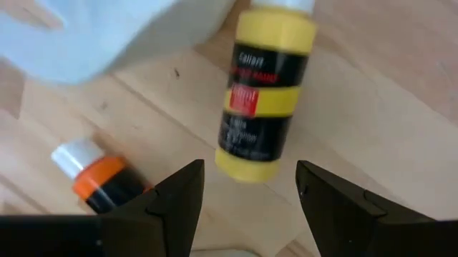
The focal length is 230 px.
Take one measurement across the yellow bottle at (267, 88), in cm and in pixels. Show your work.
Actual size ≈ 3.1 cm
Edges: (228, 82), (297, 94)
Size in pixels = √((297 − 228)² + (94 − 82)²) = 70 px
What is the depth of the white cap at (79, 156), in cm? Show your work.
Actual size ≈ 2.1 cm
Edges: (68, 142), (87, 167)
Size in pixels = √((87 − 68)² + (167 − 142)²) = 31 px
Depth = focal length × actual size ÷ size in pixels = 230 × 2.1 ÷ 31 = 15.6 cm
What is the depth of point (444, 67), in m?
0.104
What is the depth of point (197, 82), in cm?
13.8
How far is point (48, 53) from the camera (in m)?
0.067
